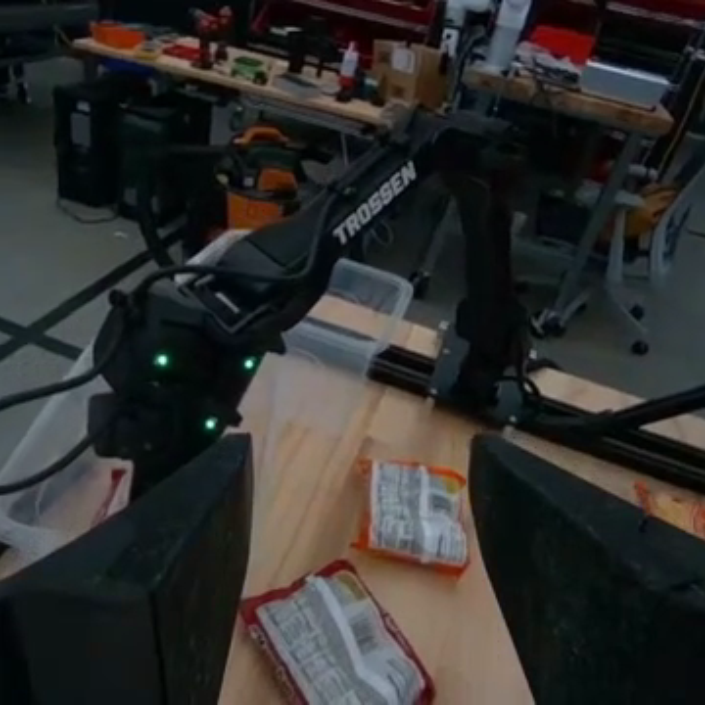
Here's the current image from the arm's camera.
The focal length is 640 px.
To be aimed dead at the dark red Maruchan packet, I should move in my camera view down.
Along the tool axis, the dark red Maruchan packet sits beyond the tool tip by 29.5 centimeters.
